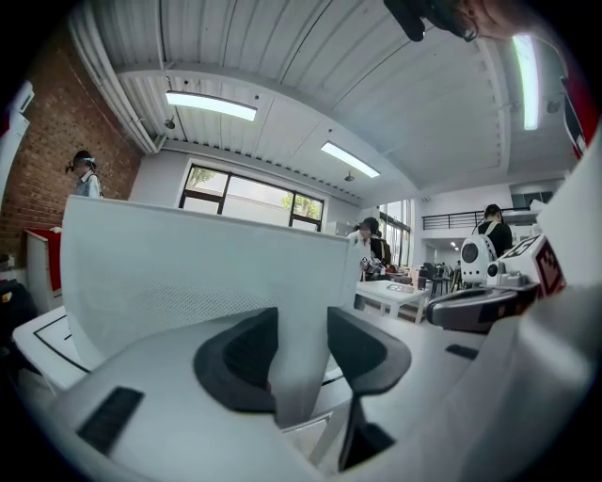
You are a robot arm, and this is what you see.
Query: The surface at column 261, row 147 or the surface at column 306, row 195, which one's closer?
Result: the surface at column 261, row 147
Query: need distance the surface at column 291, row 163 to the surface at column 306, row 195
A rough figure will do.
Result: roughly 103 cm
Query: I want to know how far the surface at column 331, row 192 is from the camera. A rough figure will do.
Result: roughly 374 cm
Query: How do the surface at column 291, row 163 and the surface at column 406, row 158 compare, which is closer to the camera?
Result: the surface at column 406, row 158
